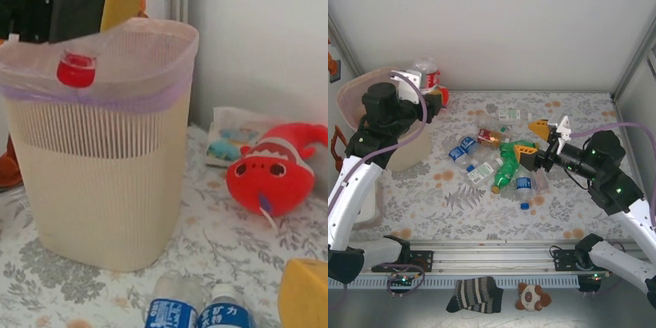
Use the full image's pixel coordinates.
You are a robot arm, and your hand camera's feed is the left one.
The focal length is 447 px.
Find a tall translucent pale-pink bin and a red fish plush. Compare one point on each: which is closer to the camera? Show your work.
Tall translucent pale-pink bin: at (100, 178), depth ≈ 55.3 cm
Red fish plush: at (275, 168), depth ≈ 67.8 cm
Depths: 55.3 < 67.8
Closer: tall translucent pale-pink bin
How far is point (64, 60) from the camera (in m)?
0.367
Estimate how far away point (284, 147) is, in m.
0.709
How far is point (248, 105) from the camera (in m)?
0.912
